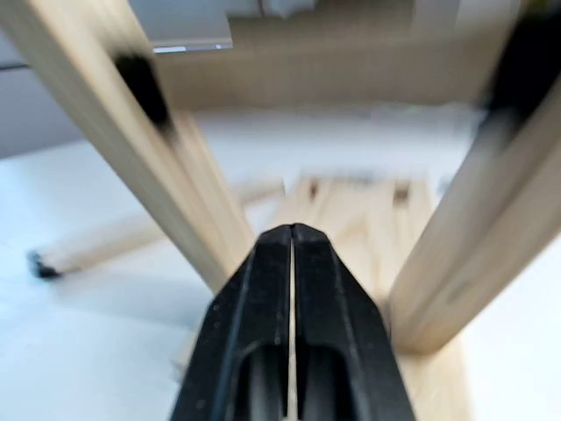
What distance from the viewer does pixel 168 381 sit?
0.133m

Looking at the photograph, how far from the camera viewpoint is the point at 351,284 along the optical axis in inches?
2.51

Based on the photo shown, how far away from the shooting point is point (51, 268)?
21.4cm

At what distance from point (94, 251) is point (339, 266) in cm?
23.5

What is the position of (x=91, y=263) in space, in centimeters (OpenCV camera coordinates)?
(-15.9, 3.3, 22.0)

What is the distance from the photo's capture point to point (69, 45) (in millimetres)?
65

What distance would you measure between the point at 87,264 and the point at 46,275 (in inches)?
1.16

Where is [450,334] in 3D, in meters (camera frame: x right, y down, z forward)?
(0.072, 0.048, 0.115)

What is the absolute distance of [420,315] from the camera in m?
0.110

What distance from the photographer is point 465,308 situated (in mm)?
101

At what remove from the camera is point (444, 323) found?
109 millimetres

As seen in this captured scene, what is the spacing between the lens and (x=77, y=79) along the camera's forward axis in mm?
69

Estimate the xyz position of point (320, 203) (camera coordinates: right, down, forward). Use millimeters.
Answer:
(35, -19, 257)

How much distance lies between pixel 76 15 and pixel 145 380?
15.0 cm

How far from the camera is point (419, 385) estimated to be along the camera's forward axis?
11.6cm
